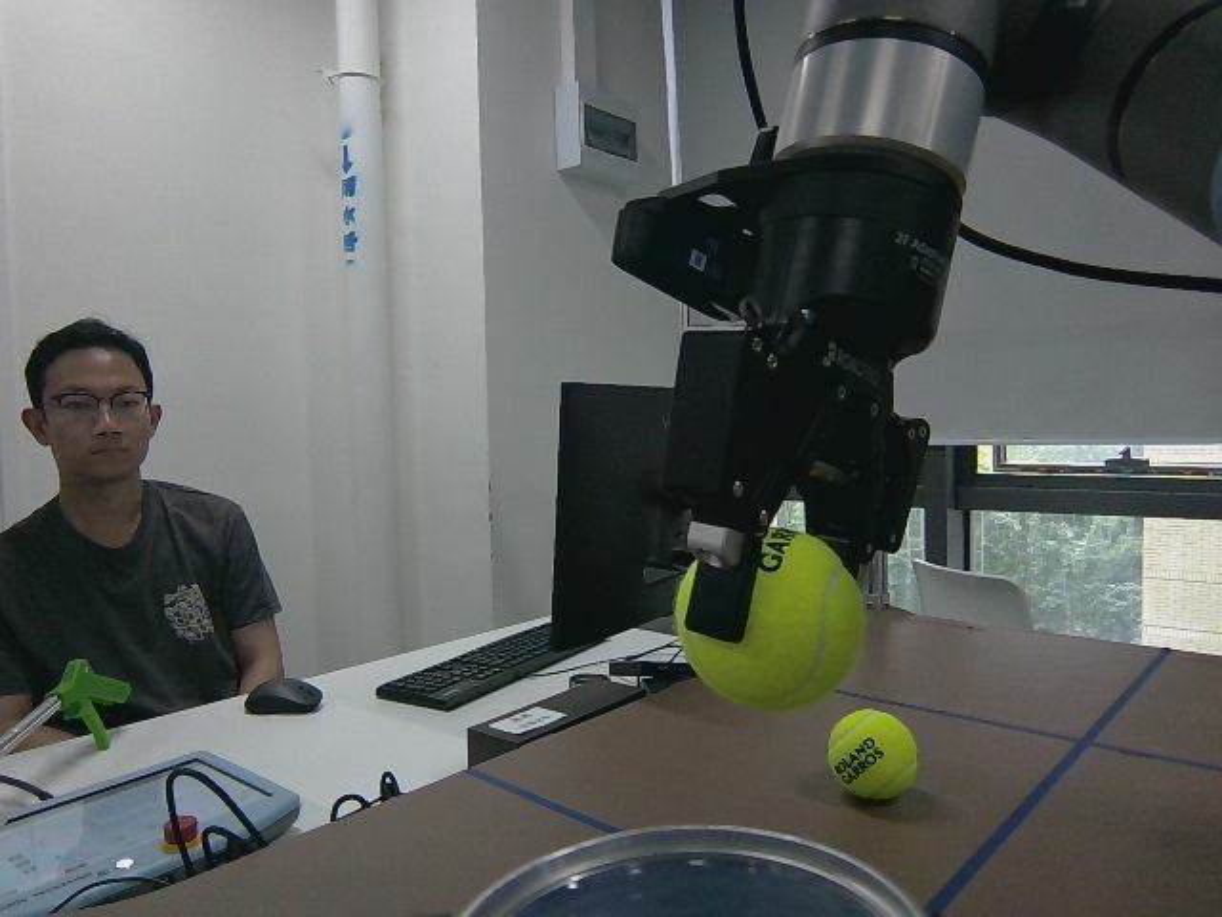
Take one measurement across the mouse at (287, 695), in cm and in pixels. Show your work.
True size ≈ 10.2 cm
Endpoints: (247, 695), (321, 695)
Apparent size = 321 − 247 = 74 px
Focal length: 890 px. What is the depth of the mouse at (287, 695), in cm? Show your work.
Distance = focal length × true size / apparent size = 890 × 10.2 / 74 = 122.7 cm
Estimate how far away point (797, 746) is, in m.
0.813
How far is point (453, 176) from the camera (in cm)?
241.6
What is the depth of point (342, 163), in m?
2.465
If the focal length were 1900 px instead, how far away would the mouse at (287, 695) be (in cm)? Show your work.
Distance = focal length × true size / apparent size = 1900 × 10.2 / 74 = 261.9 cm
